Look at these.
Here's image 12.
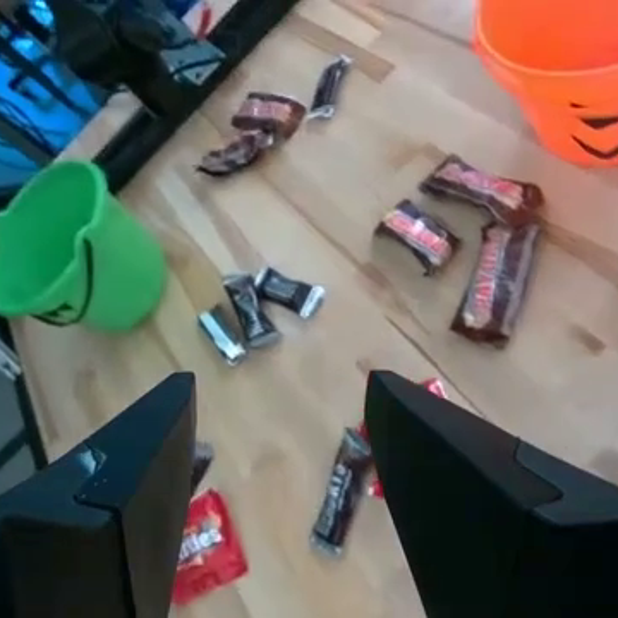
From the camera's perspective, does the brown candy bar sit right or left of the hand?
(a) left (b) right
b
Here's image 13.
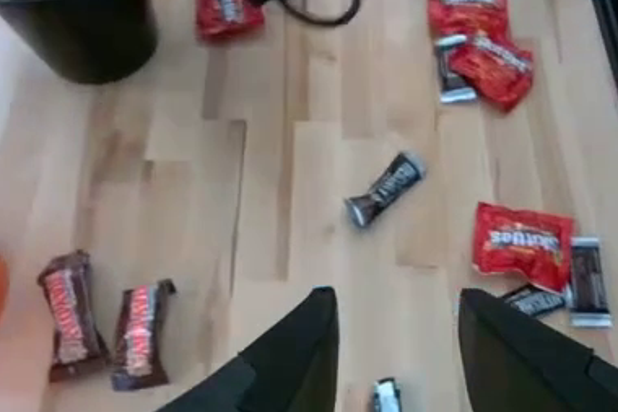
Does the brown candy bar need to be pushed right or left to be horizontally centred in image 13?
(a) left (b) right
b
